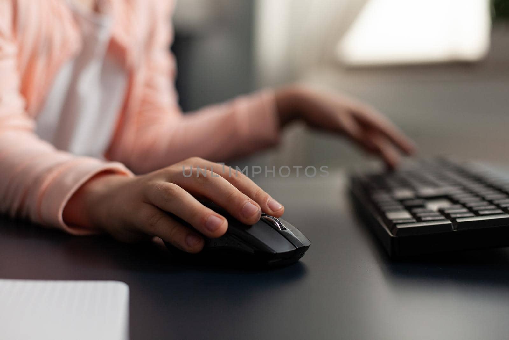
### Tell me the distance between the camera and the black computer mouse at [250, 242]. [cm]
~42.2 cm

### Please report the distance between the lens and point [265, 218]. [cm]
~43.8 cm

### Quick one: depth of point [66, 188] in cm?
~49.7 cm

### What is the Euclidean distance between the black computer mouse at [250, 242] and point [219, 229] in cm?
~2.1 cm

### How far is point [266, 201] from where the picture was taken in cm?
~44.8 cm

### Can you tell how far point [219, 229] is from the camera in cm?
~42.3 cm

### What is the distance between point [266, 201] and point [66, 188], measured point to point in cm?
~15.4 cm

